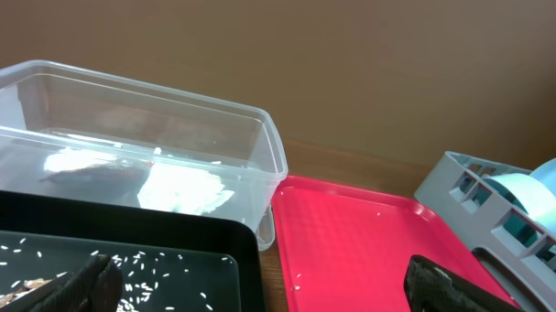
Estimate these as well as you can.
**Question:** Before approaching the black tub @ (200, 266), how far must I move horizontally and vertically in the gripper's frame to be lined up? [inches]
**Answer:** 2.5in left and 5.9in down

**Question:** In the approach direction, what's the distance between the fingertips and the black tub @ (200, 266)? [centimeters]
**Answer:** 15.3cm

